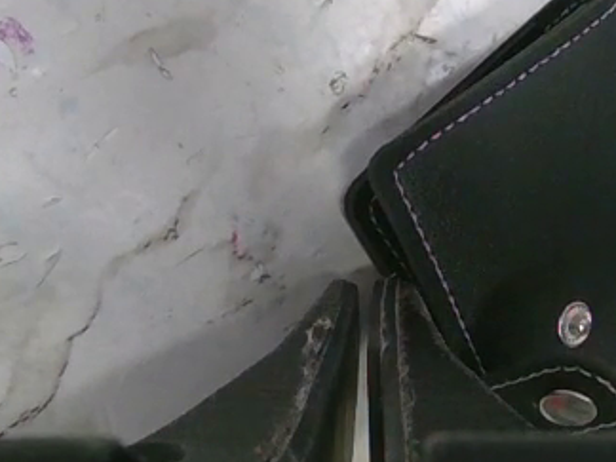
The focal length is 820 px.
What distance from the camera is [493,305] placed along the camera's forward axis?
5.76 inches

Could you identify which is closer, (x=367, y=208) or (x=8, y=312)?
(x=8, y=312)

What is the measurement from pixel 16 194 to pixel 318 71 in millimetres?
53

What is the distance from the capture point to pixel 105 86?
12.8 centimetres

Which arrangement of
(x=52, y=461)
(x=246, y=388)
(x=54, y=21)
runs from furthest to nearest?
(x=54, y=21) → (x=246, y=388) → (x=52, y=461)

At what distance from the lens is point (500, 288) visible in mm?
147

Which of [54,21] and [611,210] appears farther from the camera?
[611,210]

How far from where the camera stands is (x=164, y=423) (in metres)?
0.141

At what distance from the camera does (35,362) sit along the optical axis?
0.130 meters

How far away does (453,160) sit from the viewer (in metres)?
0.138

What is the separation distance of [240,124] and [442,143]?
34 millimetres

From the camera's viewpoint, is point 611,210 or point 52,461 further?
point 611,210

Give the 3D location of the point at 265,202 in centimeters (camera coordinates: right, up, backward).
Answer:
(-0.7, 0.5, -14.3)

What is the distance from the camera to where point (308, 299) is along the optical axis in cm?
15.1

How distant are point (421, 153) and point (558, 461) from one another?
104mm

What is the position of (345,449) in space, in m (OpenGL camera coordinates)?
(0.006, -0.035, -0.133)

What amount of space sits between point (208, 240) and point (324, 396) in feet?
0.165

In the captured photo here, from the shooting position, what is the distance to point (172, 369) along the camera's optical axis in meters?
0.140

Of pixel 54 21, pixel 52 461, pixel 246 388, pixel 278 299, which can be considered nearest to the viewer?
pixel 52 461

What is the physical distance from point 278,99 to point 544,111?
49 mm

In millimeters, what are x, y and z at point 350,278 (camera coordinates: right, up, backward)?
(8, -9, -155)

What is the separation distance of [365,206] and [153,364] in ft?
0.148

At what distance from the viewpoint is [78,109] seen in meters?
0.126
